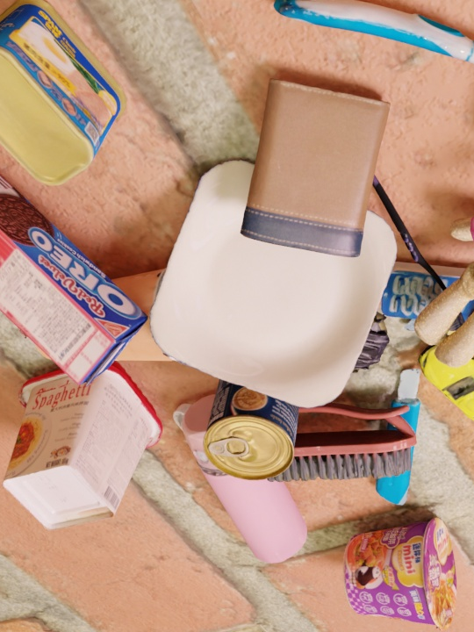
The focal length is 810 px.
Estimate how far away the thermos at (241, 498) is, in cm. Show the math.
Edges: (195, 401), (293, 557)
Real size across the view ~ 18.5 cm
Apparent size = sqrt((293 - 195)**2 + (557 - 401)**2) = 184 px
Distance = focal length * real size / apparent size = 810 * 18.5 / 184 = 81.4 cm
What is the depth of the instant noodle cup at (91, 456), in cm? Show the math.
Edges: (60, 371), (60, 527)
Real size across the view ~ 14.5 cm
Apparent size = 527 - 371 = 156 px
Distance = focal length * real size / apparent size = 810 * 14.5 / 156 = 75.3 cm
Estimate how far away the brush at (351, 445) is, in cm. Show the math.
Edges: (268, 479), (407, 407)
Real size across the view ~ 14.6 cm
Apparent size = sqrt((407 - 268)**2 + (479 - 407)**2) = 157 px
Distance = focal length * real size / apparent size = 810 * 14.6 / 157 = 75.3 cm
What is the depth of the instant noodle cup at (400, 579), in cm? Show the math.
Edges: (437, 517), (437, 628)
Real size across the view ~ 11.8 cm
Apparent size = 628 - 517 = 111 px
Distance = focal length * real size / apparent size = 810 * 11.8 / 111 = 86.1 cm
